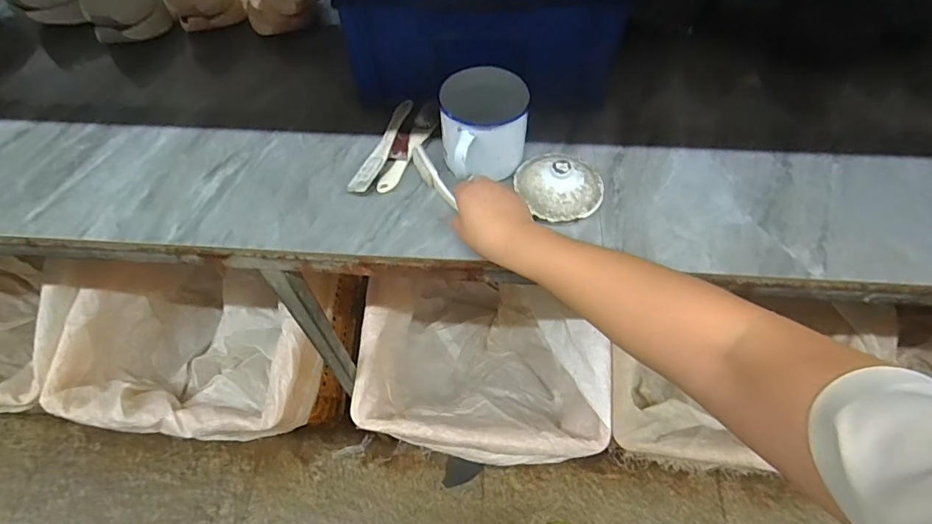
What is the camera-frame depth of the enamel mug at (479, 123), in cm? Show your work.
Edges: (492, 66), (493, 180)
True size across the view ≈ 13.1 cm
Size in the image = √((493 − 492)² + (180 − 66)²) = 114 px
Focal length ≈ 470 px
Depth = focal length × true size / size in the image = 470 × 13.1 / 114 = 54.0 cm
